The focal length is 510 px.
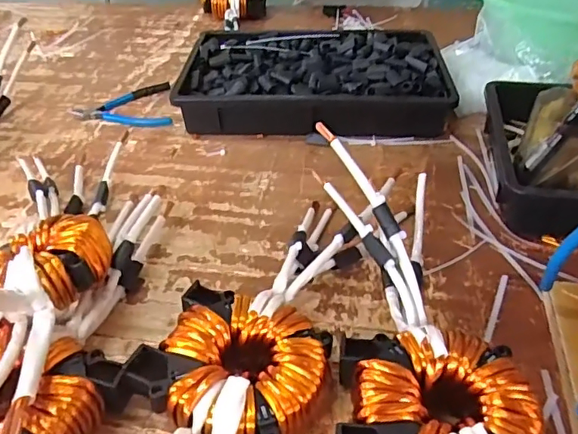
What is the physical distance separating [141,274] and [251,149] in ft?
0.81

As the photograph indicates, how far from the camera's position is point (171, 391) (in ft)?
1.16

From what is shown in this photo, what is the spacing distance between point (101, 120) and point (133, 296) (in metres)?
0.35

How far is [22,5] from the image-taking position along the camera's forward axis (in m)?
1.10

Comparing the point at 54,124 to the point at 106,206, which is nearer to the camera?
the point at 106,206

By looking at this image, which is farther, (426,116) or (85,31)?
(85,31)

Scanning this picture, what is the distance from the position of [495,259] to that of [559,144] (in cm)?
12.3

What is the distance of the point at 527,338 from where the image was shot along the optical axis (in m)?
0.44

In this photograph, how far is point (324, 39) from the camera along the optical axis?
796mm

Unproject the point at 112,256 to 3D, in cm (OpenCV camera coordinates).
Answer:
(-16.0, 3.6, 46.3)

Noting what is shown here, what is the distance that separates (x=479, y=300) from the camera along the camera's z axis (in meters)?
0.47

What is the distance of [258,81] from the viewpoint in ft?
2.21

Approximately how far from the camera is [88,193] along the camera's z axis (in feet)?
1.97

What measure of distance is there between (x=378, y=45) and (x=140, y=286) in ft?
1.63

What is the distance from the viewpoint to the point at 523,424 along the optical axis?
32.9cm

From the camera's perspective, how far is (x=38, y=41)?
3.082 ft

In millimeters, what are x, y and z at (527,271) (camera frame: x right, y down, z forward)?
(226, 52, 492)

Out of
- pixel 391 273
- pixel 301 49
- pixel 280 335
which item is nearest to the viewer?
pixel 280 335

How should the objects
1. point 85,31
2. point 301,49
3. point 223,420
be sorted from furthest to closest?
1. point 85,31
2. point 301,49
3. point 223,420

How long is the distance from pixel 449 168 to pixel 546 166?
0.13 meters

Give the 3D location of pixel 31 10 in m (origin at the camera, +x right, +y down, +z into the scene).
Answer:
(-0.546, -0.438, 1.075)

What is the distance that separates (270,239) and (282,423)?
232 mm

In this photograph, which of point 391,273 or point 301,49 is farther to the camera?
point 301,49
